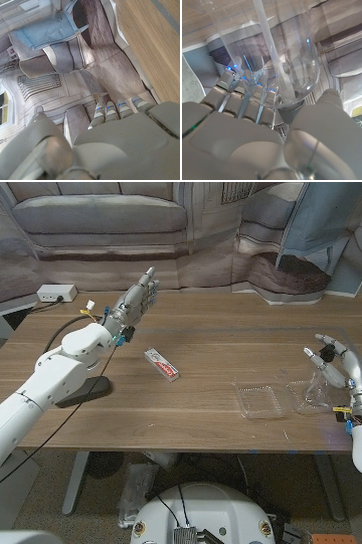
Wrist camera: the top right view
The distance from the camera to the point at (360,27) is 63.6 centimeters.
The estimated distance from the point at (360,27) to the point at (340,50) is 14.6 centimeters.
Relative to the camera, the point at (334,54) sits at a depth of 63.6 centimeters.
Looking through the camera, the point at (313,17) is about 63.4 centimeters away.
